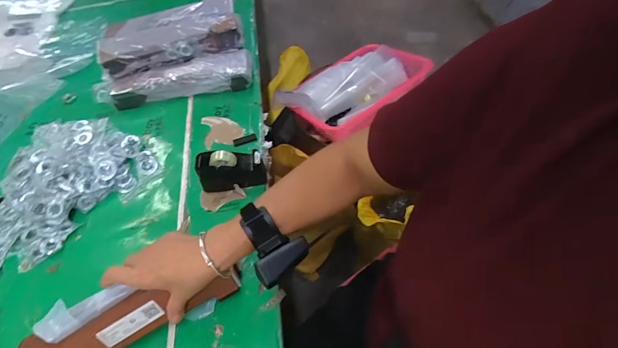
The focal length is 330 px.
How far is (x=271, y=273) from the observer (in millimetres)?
388

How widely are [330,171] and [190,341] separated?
0.985 ft

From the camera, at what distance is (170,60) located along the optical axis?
0.736 m

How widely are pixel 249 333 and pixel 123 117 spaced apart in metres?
0.542

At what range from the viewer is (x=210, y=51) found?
0.735 meters

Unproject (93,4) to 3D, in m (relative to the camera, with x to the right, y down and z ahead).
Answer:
(-0.641, -0.503, 0.990)

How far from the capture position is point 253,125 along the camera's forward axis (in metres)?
0.683

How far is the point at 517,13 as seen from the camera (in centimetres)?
134.2

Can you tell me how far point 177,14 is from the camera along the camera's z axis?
74.9cm

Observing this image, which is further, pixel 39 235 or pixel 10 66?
pixel 10 66

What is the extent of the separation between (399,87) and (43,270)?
2.619 feet

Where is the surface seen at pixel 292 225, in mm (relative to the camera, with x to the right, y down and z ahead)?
(-20, 64, 415)

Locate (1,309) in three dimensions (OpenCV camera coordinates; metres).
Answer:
(-0.464, 0.204, 0.502)

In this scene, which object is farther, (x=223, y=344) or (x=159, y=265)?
(x=223, y=344)

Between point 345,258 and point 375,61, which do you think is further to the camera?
point 345,258

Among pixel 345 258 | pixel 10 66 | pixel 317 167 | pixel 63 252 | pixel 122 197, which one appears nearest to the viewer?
pixel 317 167

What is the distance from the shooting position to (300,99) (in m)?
0.855

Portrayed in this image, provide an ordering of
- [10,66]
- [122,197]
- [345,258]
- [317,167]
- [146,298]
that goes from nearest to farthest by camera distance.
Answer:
[317,167] < [146,298] < [122,197] < [10,66] < [345,258]

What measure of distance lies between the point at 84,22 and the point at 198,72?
0.491 m

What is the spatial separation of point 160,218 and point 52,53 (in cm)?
62.2

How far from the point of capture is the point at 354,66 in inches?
34.69

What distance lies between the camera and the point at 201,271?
39.7cm

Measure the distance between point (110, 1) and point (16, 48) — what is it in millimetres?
286
